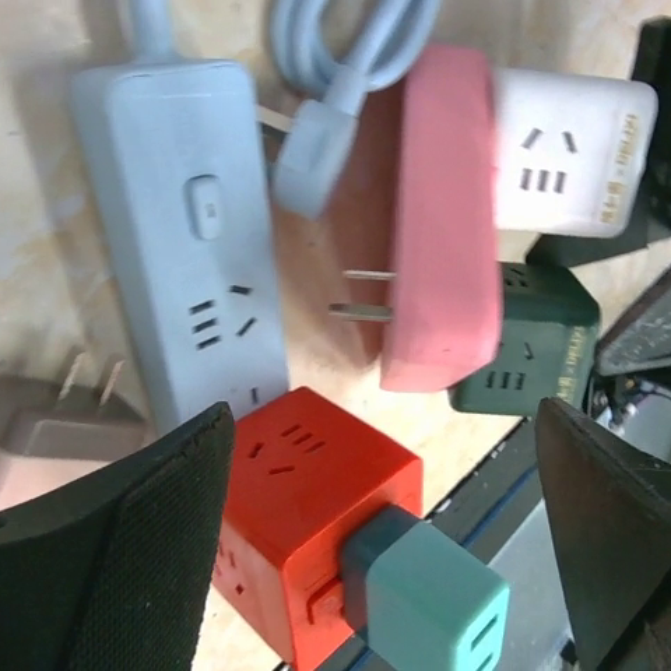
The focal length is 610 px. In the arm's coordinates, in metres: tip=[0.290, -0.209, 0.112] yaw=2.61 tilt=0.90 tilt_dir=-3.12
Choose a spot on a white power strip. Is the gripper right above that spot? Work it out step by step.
White power strip: pixel (167, 105)
Spot straight below the gripper: (226, 329)
Offset right in the picture ≈ -0.011 m
Offset up in the picture ≈ 0.069 m
Picture right, in the arm's axes = (cos(yaw), sin(yaw)) = (cos(2.61), sin(2.61)) = (-0.862, 0.507)
Picture up, in the arm's axes = (-sin(yaw), cos(yaw)) = (-0.507, -0.862)
Move = offset right * picture right + offset up * picture up = -0.011 * (-0.862, 0.507) + 0.069 * (-0.507, -0.862) = (-0.026, -0.065) m
New position = tip + move = (0.290, -0.209) + (-0.026, -0.065) = (0.264, -0.274) m
Length of the move = sqrt((-0.026)^2 + (-0.065)^2) = 0.070 m
Lined up (within 0.02 m)? 0.070 >= 0.02, so no
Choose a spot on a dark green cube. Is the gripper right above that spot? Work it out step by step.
Dark green cube: pixel (541, 366)
Spot straight below the gripper: (226, 329)
Offset right in the picture ≈ 0.094 m
Offset up in the picture ≈ -0.027 m
Picture right, in the arm's axes = (cos(yaw), sin(yaw)) = (cos(2.61), sin(2.61)) = (-0.862, 0.507)
Picture up, in the arm's axes = (-sin(yaw), cos(yaw)) = (-0.507, -0.862)
Move = offset right * picture right + offset up * picture up = 0.094 * (-0.862, 0.507) + (-0.027) * (-0.507, -0.862) = (-0.067, 0.071) m
New position = tip + move = (0.290, -0.209) + (-0.067, 0.071) = (0.223, -0.138) m
Length of the move = sqrt((-0.067)^2 + 0.071^2) = 0.098 m
Lined up (within 0.02 m)? 0.098 >= 0.02, so no
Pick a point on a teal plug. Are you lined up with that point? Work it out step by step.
Teal plug: pixel (425, 594)
Spot straight below the gripper: (226, 329)
Offset right in the picture ≈ 0.000 m
Offset up in the picture ≈ -0.052 m
Picture right, in the arm's axes = (cos(yaw), sin(yaw)) = (cos(2.61), sin(2.61)) = (-0.862, 0.507)
Picture up, in the arm's axes = (-sin(yaw), cos(yaw)) = (-0.507, -0.862)
Move = offset right * picture right + offset up * picture up = 0.000 * (-0.862, 0.507) + (-0.052) * (-0.507, -0.862) = (0.026, 0.045) m
New position = tip + move = (0.290, -0.209) + (0.026, 0.045) = (0.316, -0.164) m
Length of the move = sqrt(0.026^2 + 0.045^2) = 0.052 m
Lined up (within 0.02 m)? 0.052 >= 0.02, so no
